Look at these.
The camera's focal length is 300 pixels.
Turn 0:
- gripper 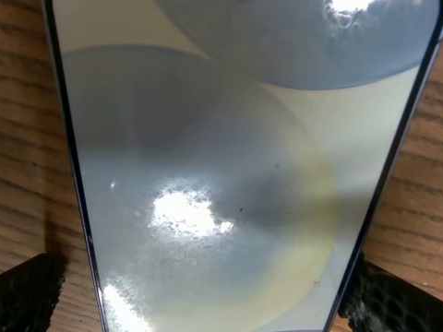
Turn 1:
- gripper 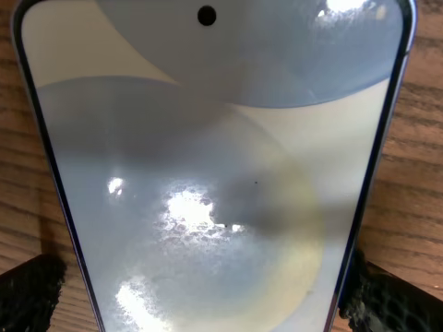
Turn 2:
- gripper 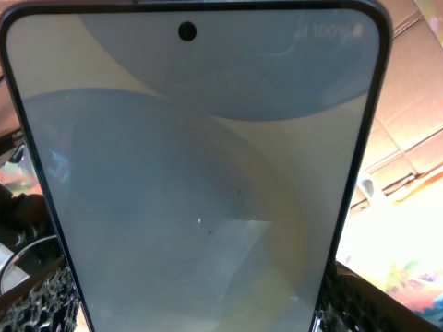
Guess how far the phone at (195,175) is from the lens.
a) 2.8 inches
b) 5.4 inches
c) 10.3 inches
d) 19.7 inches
a

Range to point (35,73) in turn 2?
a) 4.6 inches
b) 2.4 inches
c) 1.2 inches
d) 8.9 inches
b

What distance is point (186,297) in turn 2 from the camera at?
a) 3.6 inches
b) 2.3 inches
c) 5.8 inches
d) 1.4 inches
a

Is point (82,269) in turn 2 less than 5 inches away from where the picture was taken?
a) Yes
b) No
a

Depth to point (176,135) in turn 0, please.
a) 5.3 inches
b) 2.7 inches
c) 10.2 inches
b

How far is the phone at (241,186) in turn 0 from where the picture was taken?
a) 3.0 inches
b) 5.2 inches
a

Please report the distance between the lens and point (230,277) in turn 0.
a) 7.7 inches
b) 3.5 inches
b

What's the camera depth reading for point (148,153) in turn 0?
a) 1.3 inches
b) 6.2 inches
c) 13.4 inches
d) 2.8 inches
d

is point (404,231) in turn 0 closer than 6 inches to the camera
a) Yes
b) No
a

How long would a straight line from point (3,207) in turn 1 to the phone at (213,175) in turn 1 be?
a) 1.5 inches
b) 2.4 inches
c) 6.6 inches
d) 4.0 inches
b

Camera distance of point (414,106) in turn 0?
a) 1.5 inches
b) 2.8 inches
b

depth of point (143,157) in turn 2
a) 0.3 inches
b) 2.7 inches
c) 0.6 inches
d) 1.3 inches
b

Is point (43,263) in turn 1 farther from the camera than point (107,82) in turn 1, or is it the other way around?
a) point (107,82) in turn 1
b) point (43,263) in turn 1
b

